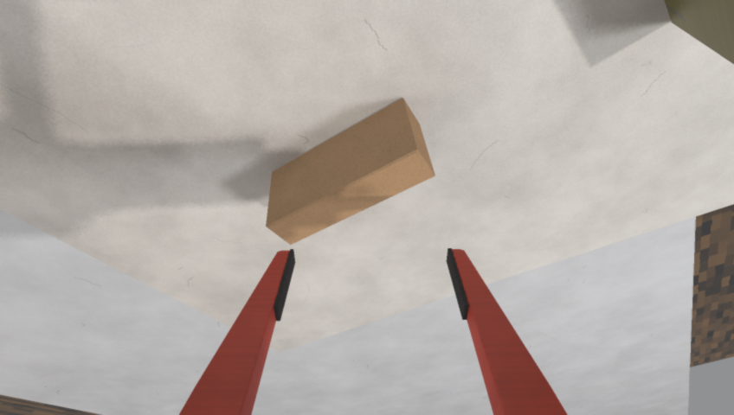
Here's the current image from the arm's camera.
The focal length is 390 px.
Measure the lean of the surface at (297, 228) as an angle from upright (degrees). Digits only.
90

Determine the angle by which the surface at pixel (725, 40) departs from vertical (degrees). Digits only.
0

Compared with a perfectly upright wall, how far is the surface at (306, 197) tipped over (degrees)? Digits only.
0

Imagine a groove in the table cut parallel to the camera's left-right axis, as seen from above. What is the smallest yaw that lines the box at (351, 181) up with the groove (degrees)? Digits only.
31

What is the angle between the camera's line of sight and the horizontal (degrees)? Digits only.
42

